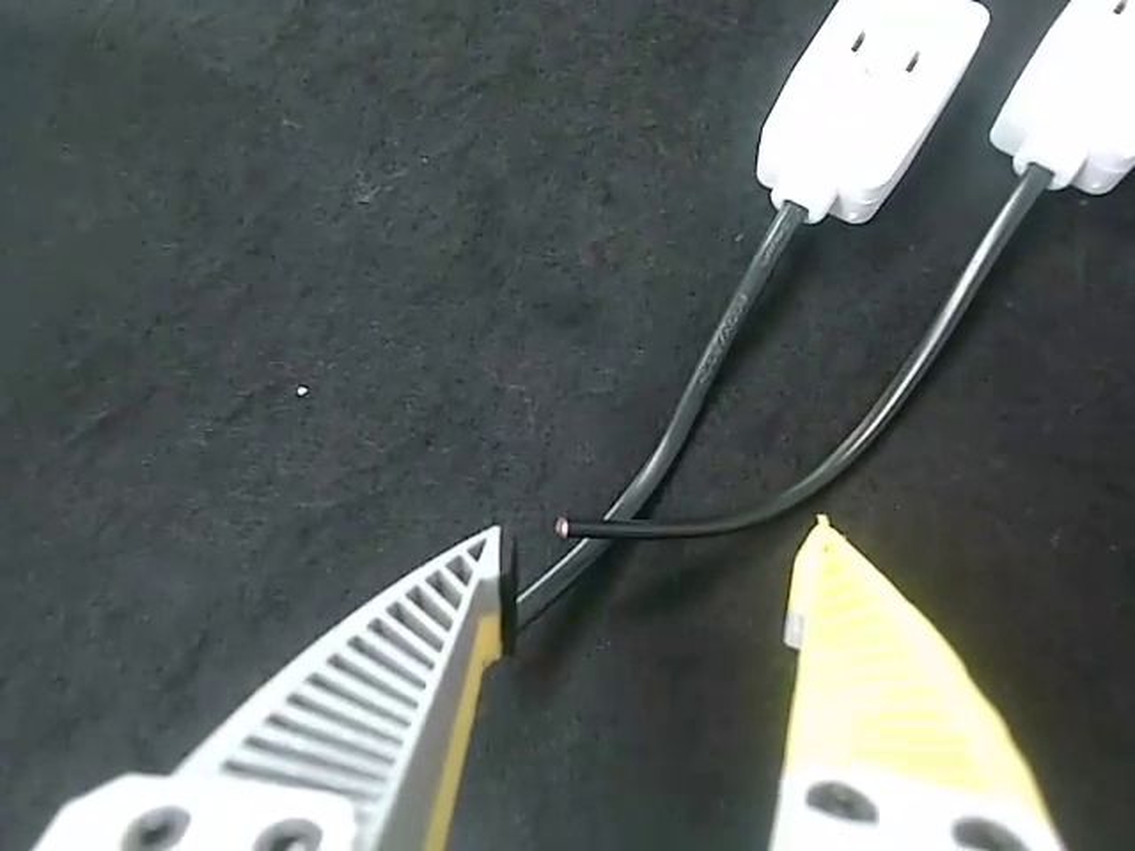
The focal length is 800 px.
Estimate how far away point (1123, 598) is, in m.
0.147
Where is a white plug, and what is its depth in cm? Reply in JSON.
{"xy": [861, 101], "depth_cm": 16.3}
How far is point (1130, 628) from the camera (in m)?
0.146
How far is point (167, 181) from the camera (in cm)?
20.2
